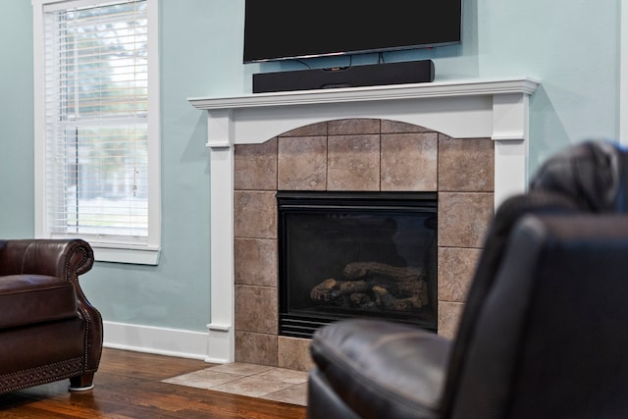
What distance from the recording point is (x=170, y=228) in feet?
15.0

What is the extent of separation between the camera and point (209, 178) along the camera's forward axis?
4.43 meters

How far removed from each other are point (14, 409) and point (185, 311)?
133 centimetres

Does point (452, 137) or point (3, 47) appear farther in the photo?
point (3, 47)

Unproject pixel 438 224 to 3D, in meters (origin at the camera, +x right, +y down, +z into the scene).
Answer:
(0.59, 0.07, 3.71)

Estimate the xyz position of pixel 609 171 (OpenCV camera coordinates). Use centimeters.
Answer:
(44, -6, 116)

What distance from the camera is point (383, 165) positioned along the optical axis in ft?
12.6

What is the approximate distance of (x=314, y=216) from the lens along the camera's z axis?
4.11 m

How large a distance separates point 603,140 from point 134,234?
384 centimetres

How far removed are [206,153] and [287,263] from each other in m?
0.79

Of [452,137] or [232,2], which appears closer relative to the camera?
[452,137]

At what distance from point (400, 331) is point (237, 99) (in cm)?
277

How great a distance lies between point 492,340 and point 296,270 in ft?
10.1

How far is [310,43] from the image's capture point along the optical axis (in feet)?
13.2

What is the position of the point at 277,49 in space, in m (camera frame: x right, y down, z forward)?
(-0.19, -0.84, 4.12)

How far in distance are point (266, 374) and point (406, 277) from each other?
882mm

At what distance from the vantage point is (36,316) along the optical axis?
11.1 feet

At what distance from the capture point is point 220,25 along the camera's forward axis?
439cm

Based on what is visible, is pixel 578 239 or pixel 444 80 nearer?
pixel 578 239

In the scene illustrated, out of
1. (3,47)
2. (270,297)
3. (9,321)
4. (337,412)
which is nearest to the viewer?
(337,412)

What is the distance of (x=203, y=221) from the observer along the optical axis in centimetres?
446

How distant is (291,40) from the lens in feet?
13.4

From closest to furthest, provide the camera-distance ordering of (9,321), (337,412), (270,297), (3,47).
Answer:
(337,412) < (9,321) < (270,297) < (3,47)
